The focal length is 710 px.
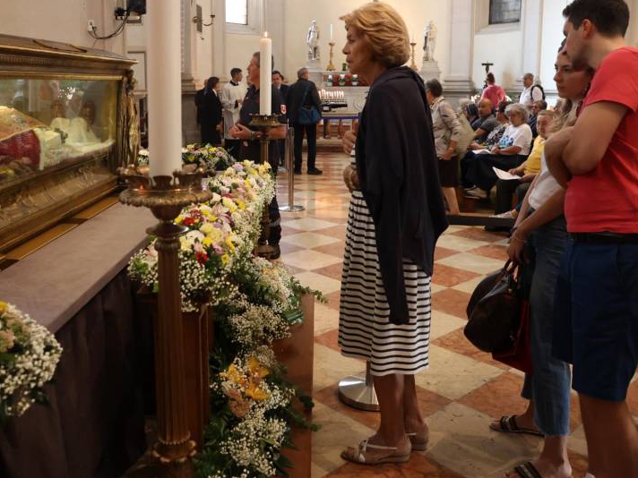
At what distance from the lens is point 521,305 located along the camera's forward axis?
3.04m

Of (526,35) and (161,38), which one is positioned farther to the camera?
(526,35)

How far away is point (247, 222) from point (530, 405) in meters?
1.62

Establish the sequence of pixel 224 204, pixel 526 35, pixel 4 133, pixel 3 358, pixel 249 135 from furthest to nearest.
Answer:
pixel 526 35
pixel 249 135
pixel 224 204
pixel 4 133
pixel 3 358

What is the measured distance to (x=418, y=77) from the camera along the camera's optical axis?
9.13ft

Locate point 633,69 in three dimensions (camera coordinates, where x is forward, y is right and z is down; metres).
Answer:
(2.21, 0.94, -0.51)

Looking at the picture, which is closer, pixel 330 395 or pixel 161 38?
pixel 161 38

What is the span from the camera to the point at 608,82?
221cm

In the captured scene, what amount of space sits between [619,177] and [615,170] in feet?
0.09

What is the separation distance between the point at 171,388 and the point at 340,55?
68.5 ft

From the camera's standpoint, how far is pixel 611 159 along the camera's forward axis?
2304 millimetres

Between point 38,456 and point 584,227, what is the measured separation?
6.02 ft

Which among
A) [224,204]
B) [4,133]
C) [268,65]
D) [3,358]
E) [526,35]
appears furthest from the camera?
[526,35]

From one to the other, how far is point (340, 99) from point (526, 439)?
16.0 m

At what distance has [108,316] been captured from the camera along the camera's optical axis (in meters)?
2.73

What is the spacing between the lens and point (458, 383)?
4.00 meters

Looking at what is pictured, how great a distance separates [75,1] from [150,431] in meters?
6.42

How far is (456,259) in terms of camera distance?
6815mm

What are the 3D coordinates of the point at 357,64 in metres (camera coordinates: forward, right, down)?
(2.87, 0.15, -0.70)

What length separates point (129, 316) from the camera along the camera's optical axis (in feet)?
9.88

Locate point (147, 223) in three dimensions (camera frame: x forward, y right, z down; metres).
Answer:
(3.60, -0.88, -0.08)

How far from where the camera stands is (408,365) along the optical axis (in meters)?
2.95

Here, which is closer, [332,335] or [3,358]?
[3,358]
